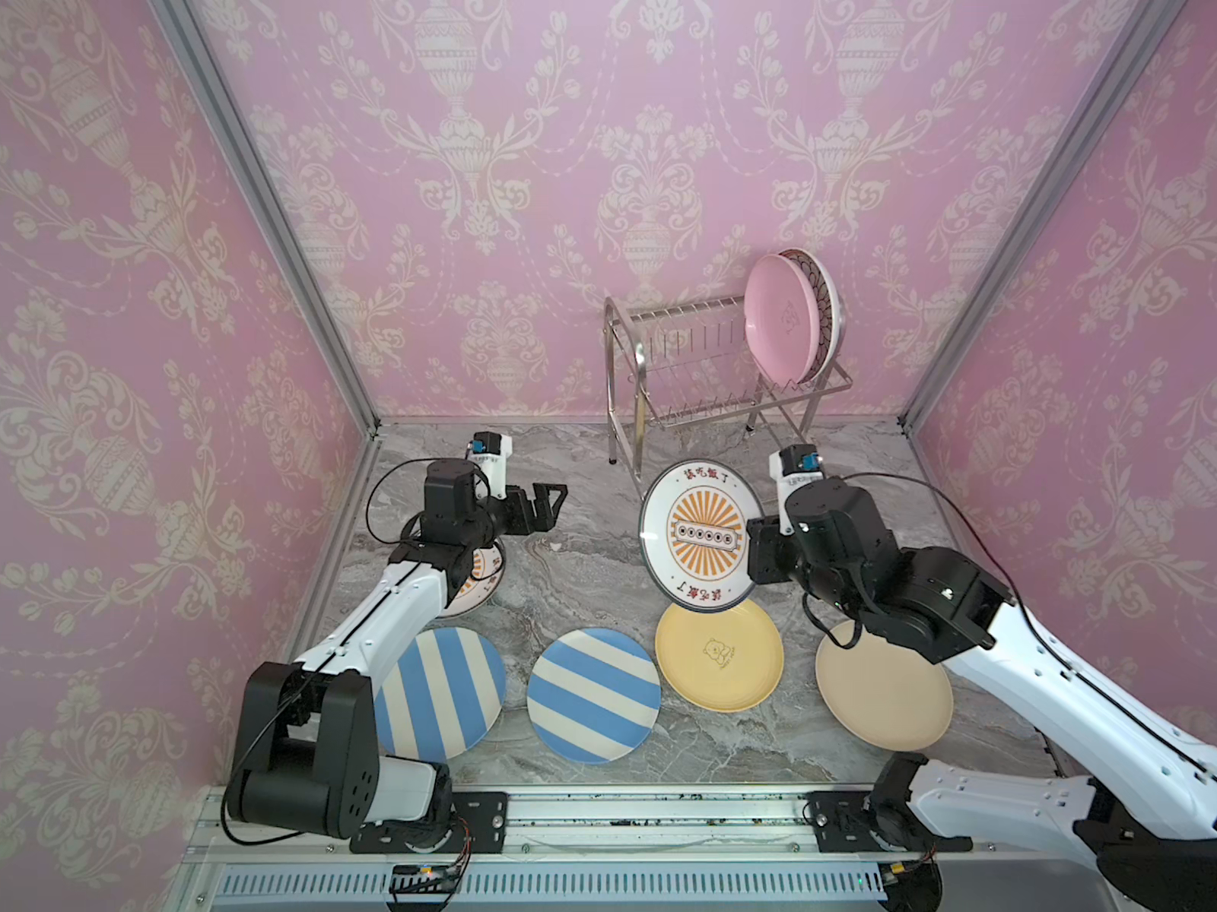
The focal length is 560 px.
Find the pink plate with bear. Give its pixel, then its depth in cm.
(770, 301), 90.5 cm
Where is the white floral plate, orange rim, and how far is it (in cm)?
(829, 299), 76.8 cm
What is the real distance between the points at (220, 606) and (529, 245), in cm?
73.4
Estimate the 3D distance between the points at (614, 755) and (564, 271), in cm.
78.9
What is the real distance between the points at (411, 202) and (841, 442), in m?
0.936
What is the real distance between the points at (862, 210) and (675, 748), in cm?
88.6
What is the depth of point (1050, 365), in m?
0.890
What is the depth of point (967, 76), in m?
0.768
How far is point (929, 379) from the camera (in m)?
1.167
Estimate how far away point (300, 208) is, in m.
0.920
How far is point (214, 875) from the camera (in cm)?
72.7
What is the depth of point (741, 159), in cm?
85.4
